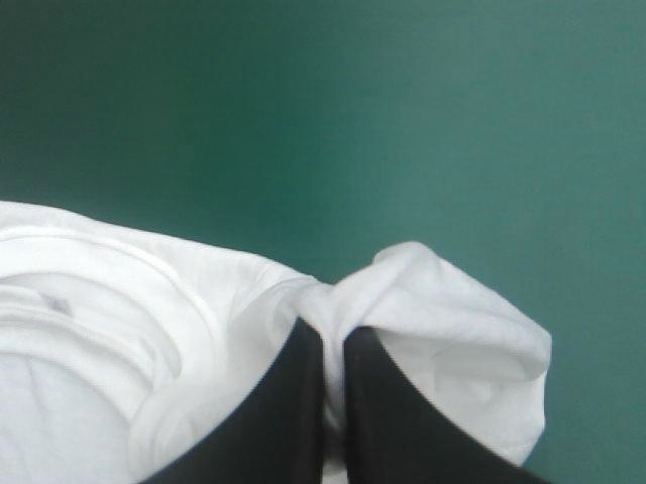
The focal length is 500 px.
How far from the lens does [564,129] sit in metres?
0.232

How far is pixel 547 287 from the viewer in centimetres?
21.6

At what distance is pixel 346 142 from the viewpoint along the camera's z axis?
253mm

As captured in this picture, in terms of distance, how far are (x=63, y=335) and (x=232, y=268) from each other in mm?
89

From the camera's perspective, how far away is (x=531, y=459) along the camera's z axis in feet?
0.662

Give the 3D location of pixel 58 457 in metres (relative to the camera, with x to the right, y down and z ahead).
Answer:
(-0.124, 0.112, 0.236)

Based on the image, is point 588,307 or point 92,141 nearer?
point 588,307

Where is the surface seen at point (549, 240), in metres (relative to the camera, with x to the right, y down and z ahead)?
(0.100, 0.010, 0.221)

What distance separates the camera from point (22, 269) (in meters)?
0.253

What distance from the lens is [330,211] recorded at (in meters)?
0.245

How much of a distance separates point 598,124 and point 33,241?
0.281 meters

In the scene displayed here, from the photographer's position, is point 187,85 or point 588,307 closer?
point 588,307

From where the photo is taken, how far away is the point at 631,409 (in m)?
0.198

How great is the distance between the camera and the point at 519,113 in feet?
0.782

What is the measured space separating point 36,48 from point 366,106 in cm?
21.0

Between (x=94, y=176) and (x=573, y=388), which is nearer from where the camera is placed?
(x=573, y=388)

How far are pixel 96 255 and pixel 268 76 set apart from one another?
0.130 metres

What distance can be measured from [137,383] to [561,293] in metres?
0.194

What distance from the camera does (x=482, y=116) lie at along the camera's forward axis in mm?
242

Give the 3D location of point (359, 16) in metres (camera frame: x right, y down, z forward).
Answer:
(0.020, -0.109, 0.270)

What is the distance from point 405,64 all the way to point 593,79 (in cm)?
8.8
